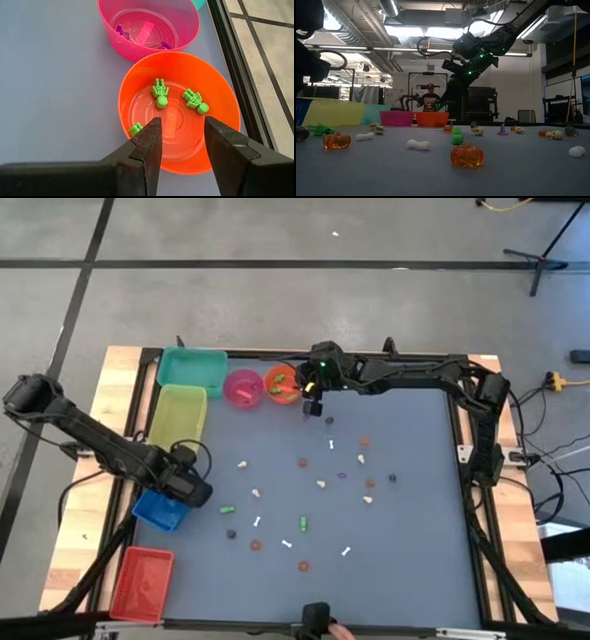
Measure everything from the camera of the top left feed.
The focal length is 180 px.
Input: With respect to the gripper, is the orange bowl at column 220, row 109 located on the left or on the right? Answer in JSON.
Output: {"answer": "right"}
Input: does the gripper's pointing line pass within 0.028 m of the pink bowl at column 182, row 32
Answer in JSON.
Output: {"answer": false}
